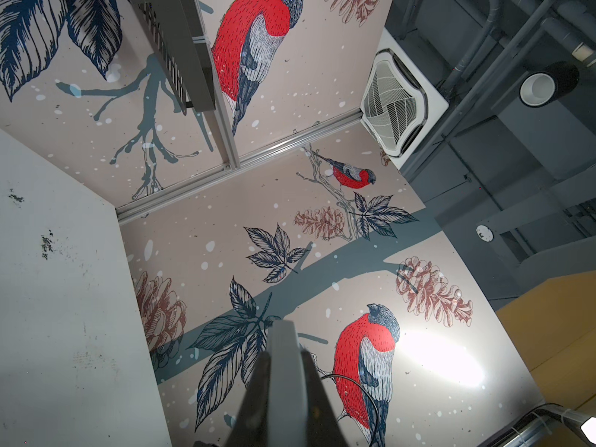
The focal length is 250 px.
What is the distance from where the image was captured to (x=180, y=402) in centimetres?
67.6

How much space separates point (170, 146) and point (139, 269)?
0.38 meters

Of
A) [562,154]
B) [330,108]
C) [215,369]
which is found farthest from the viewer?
[562,154]

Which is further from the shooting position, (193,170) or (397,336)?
(193,170)

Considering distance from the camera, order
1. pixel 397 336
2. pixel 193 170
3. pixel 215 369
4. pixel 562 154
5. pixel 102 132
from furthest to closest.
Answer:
pixel 562 154 → pixel 193 170 → pixel 397 336 → pixel 215 369 → pixel 102 132

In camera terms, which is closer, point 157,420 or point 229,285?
point 157,420

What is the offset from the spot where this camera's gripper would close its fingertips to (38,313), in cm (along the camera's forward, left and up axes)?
(28.5, 40.9, -8.6)

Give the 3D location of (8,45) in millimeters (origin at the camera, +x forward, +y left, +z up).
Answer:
(372, 470, 270)

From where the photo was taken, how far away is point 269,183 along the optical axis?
2.924 ft

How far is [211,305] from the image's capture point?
750mm

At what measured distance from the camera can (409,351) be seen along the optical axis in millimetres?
740

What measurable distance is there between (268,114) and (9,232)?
0.65 m

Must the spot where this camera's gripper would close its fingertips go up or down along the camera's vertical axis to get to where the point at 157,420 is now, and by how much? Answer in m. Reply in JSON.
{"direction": "down", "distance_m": 0.379}

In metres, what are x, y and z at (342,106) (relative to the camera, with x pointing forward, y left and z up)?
(0.940, -0.161, 0.409)

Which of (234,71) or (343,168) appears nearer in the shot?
(234,71)

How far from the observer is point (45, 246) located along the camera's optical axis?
1.451ft

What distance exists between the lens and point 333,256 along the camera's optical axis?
2.653ft

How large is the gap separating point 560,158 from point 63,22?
2406 millimetres

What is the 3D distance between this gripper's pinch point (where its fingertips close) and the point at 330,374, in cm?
70.8

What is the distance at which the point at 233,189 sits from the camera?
877 millimetres

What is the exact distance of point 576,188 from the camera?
1.61 m

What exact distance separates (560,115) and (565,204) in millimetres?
514

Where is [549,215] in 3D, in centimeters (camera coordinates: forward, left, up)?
(179.0, -167.3, 5.3)

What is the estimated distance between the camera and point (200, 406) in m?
0.68

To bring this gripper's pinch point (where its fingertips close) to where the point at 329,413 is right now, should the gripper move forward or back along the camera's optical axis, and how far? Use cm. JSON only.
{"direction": "back", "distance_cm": 2.8}

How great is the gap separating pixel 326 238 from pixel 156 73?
2.008 ft

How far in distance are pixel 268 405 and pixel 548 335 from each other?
153.6cm
